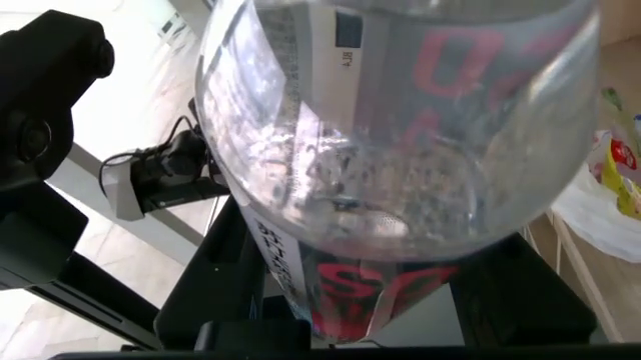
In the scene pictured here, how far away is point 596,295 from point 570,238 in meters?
0.084

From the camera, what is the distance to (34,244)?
8.10 inches

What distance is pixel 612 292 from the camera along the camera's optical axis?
0.435 metres

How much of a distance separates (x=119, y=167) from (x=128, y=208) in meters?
0.076

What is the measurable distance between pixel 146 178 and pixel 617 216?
2.324 ft

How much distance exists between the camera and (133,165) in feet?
1.893

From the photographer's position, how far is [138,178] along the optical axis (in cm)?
57.3

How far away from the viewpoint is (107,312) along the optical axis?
27.9cm

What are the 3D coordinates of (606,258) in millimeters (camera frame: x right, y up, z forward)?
(408, -114, 460)

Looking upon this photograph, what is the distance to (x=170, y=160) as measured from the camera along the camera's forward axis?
21.78 inches

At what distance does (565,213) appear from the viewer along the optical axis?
1.566ft

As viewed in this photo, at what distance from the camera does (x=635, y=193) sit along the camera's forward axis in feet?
1.306

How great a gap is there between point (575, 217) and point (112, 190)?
73.9 centimetres

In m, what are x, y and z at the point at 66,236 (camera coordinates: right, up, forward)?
(-0.174, -0.040, 0.221)

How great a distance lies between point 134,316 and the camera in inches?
11.94

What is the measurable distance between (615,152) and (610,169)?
2.3 centimetres

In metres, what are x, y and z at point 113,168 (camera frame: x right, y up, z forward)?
(-0.365, 0.018, 0.571)
